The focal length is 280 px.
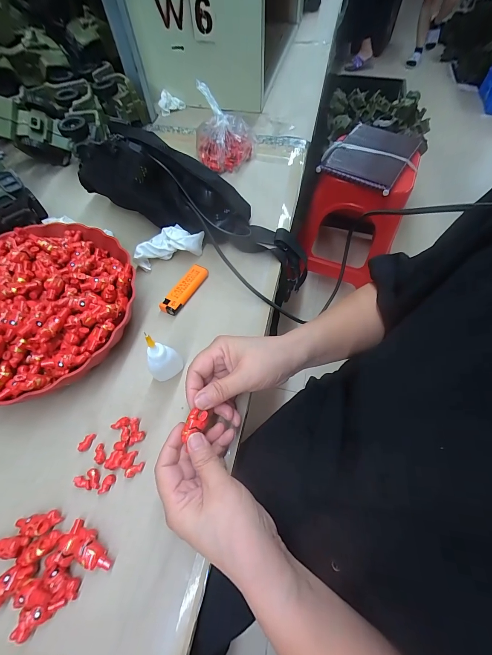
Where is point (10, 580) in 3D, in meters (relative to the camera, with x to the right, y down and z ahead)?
(-0.187, 0.201, 0.224)

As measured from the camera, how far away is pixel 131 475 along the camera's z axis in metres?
0.264

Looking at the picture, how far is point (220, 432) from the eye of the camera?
0.266 meters

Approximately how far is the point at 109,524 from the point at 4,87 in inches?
30.81

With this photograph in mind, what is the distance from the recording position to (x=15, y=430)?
0.289 metres

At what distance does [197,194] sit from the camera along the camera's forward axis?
0.388 m

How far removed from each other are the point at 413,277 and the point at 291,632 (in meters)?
0.300

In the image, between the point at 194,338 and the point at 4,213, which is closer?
the point at 194,338

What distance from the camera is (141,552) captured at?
24.3 centimetres

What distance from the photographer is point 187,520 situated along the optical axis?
0.210 meters

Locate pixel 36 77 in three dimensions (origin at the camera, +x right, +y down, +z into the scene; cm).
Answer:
(-42.3, -50.5, 56.8)

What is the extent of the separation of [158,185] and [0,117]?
13.74 inches

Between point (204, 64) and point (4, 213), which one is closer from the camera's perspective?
point (4, 213)

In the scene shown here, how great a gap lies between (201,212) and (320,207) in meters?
0.742

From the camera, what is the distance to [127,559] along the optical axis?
0.790 ft

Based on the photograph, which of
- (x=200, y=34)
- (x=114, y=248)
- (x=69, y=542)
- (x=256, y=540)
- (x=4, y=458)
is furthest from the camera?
(x=200, y=34)

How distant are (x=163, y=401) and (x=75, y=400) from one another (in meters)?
0.096

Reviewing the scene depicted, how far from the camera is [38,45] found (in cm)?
55.1

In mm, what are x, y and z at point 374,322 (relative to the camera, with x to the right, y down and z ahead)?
(147, -6, 323)

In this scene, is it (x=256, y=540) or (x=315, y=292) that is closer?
(x=256, y=540)

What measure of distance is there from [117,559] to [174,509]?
0.084 meters

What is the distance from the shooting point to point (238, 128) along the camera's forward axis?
0.436 meters

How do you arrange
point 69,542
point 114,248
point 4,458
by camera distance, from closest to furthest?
point 69,542 < point 4,458 < point 114,248
